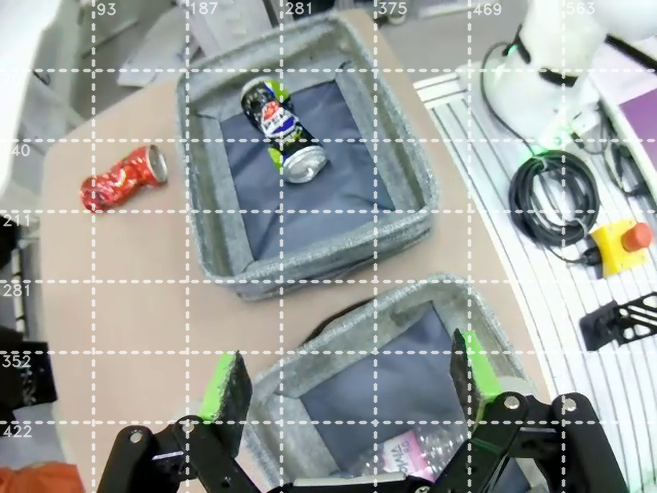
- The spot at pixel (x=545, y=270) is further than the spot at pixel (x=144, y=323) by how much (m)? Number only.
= 0.084
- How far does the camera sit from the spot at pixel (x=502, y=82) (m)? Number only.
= 0.504
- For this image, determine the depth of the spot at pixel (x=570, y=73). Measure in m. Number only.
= 0.376
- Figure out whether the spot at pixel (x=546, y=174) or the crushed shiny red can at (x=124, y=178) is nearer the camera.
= crushed shiny red can at (x=124, y=178)
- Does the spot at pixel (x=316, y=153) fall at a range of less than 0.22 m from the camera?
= No.
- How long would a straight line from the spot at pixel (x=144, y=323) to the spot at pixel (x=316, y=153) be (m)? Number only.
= 0.283
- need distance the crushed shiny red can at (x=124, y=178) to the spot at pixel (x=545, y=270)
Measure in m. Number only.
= 0.599
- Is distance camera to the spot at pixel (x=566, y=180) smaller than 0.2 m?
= No.
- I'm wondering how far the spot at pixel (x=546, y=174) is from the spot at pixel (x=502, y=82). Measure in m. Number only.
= 0.160
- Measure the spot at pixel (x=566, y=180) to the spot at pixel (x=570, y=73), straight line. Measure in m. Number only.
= 0.184
